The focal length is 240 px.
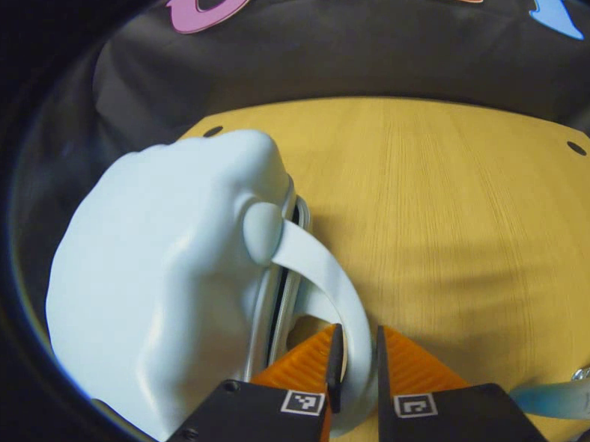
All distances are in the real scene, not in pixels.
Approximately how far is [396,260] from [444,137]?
26.2cm

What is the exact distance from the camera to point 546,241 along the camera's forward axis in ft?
0.508

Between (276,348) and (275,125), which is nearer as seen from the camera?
(276,348)

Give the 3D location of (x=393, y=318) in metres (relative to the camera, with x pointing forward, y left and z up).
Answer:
(0.172, -0.078, -0.094)

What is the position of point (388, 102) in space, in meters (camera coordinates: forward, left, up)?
(0.417, -0.175, 0.288)

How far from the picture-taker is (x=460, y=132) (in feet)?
1.006

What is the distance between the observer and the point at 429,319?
6.33 inches

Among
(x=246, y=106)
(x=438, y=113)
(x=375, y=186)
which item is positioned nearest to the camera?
(x=375, y=186)

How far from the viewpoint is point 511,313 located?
0.132 meters

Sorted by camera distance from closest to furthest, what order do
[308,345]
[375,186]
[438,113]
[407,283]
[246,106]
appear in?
[308,345] < [407,283] < [375,186] < [438,113] < [246,106]

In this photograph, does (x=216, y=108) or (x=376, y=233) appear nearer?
(x=376, y=233)

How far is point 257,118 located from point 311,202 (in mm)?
336

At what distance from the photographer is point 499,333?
0.127 metres

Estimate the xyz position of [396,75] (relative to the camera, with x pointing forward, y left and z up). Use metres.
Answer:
(0.377, -0.178, 0.347)

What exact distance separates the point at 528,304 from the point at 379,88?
20.10 inches

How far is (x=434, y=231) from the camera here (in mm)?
212

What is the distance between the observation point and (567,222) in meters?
0.153

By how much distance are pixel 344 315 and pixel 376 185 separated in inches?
7.90

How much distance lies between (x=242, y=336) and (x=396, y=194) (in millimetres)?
230

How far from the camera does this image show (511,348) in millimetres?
112

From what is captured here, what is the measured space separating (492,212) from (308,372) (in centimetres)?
26.3

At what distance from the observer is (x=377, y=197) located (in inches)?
10.27

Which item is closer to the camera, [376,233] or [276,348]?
[276,348]
